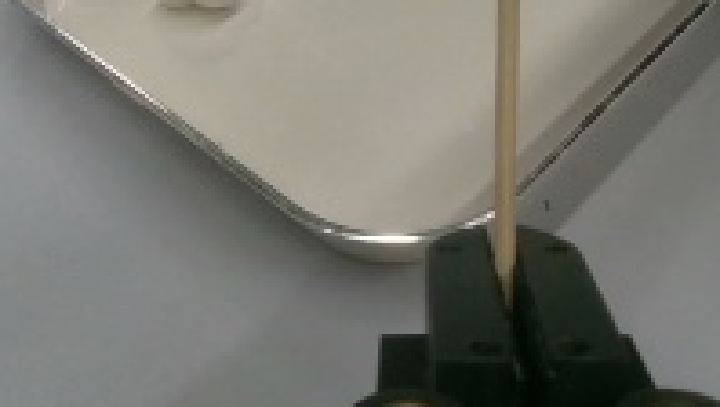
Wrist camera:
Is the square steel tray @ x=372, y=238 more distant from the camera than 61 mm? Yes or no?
Yes

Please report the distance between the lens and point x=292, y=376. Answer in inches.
It's about 5.7 in away.

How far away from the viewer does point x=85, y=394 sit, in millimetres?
Its depth is about 145 mm.

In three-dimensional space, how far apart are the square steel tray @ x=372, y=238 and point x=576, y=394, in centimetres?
roughly 7.2 cm

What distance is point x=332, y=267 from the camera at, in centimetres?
Estimated at 16.0 cm.

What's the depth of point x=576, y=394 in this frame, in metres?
The camera is 0.072 m from point x=576, y=394.

